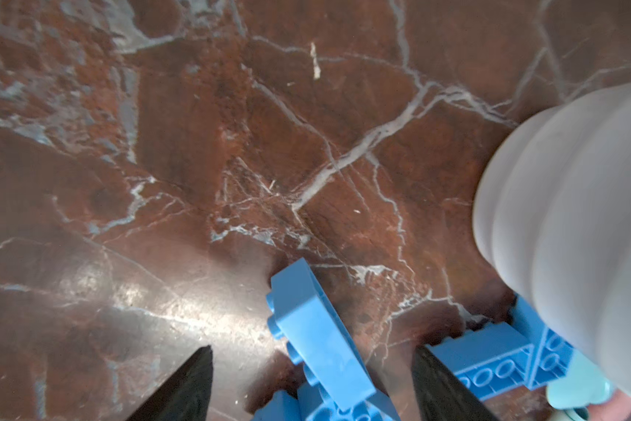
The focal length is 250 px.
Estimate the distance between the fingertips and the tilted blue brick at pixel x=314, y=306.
0.020 metres
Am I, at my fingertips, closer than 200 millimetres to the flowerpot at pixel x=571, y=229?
yes
